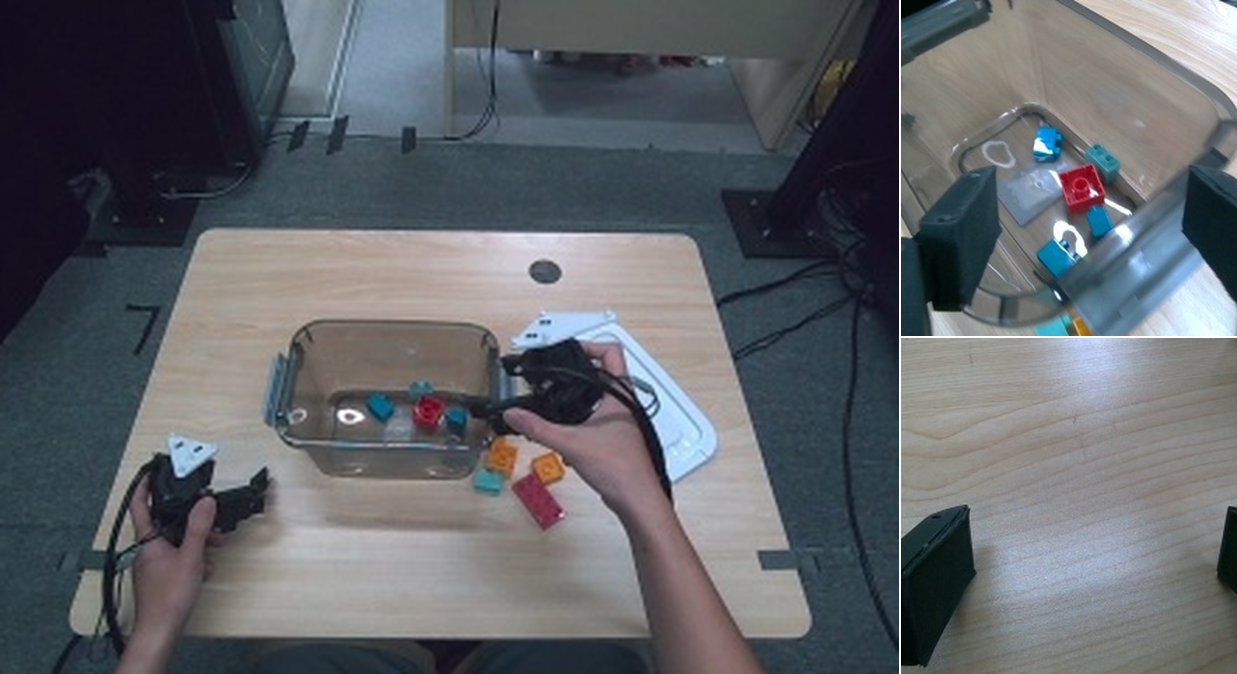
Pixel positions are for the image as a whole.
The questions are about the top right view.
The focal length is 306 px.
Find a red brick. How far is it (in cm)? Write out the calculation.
Location: (1083, 188)
Edges: (1075, 169), (1089, 207)
Size in the image = √((1089 - 1075)² + (207 - 169)²) = 40 px
Real size ≈ 3.4 cm
Distance = focal length × real size / size in the image = 306 × 3.4 / 40 = 26.0 cm
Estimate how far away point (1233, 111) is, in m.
0.15
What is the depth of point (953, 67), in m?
0.27
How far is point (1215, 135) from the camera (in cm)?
14.9
